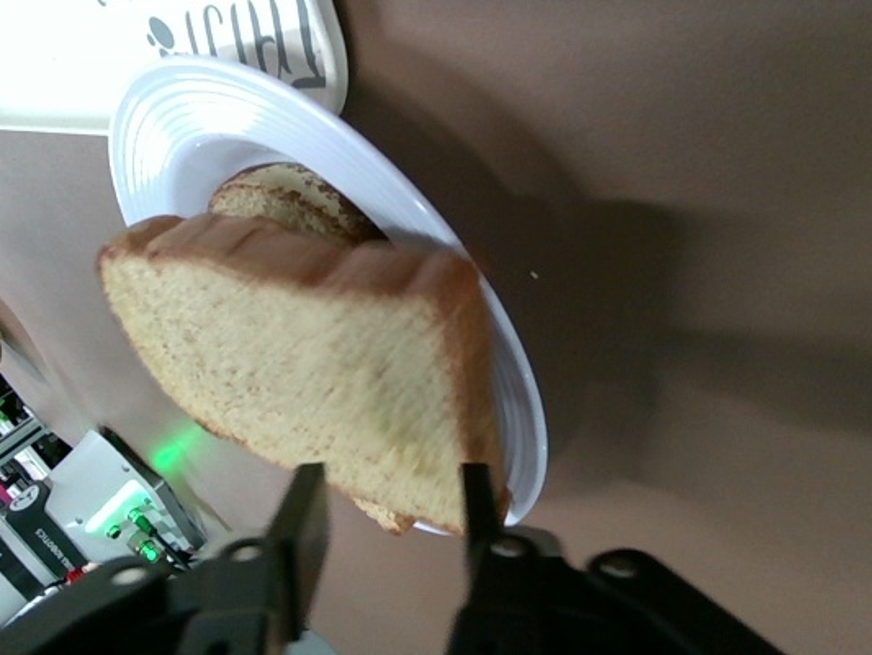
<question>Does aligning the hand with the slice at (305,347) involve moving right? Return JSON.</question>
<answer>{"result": false}</answer>
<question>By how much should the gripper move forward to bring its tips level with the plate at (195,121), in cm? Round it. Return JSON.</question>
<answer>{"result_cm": 7}</answer>
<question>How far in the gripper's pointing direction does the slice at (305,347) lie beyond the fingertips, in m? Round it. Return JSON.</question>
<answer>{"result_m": 0.02}</answer>
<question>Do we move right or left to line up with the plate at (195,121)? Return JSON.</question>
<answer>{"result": "left"}</answer>
